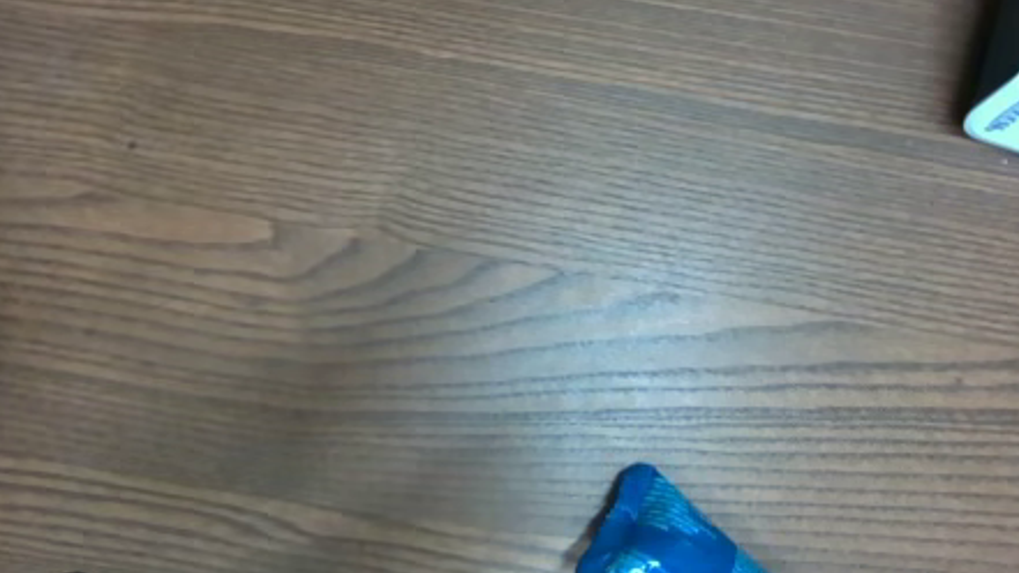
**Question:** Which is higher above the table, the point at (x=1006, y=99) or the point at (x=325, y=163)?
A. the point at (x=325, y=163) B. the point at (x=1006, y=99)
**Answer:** B

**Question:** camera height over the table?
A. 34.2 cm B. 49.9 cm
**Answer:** A

